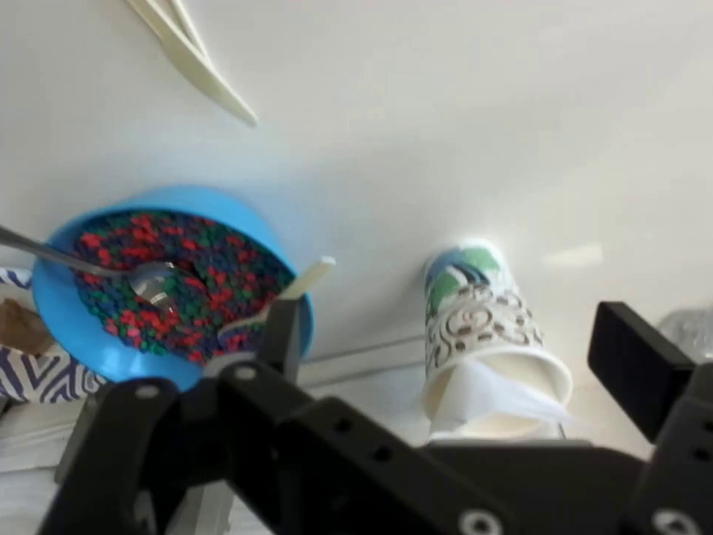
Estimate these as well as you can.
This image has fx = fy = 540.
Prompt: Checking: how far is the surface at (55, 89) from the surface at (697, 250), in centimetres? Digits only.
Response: 44.6

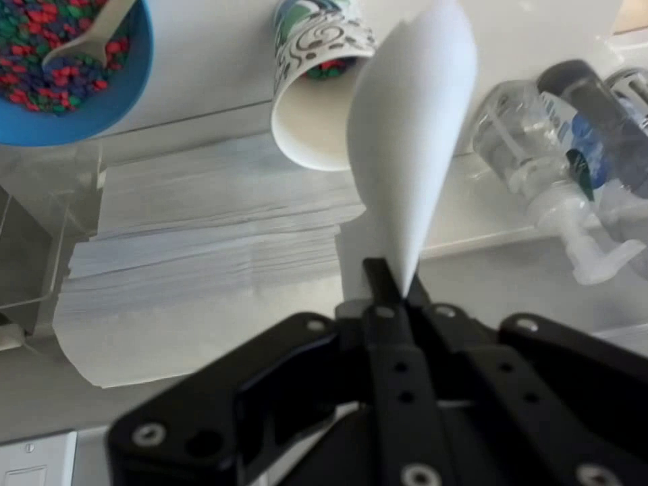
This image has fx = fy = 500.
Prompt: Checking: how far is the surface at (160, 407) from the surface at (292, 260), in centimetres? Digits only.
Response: 24.4

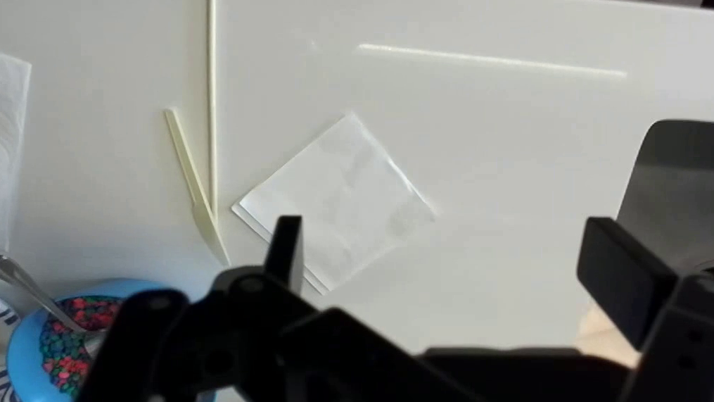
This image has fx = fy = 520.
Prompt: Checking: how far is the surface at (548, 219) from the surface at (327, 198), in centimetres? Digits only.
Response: 19.6

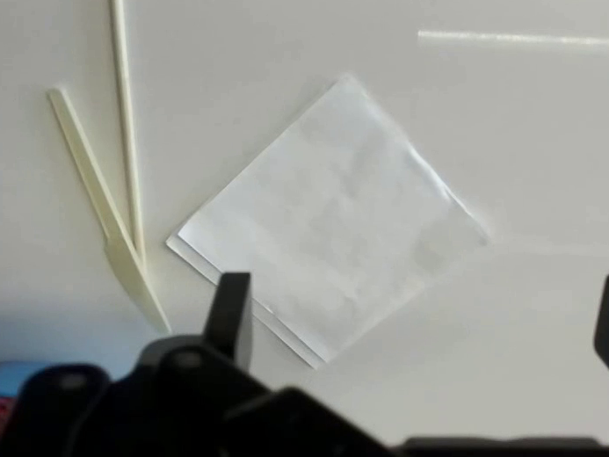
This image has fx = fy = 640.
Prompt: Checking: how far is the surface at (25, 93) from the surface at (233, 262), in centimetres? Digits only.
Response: 13.8

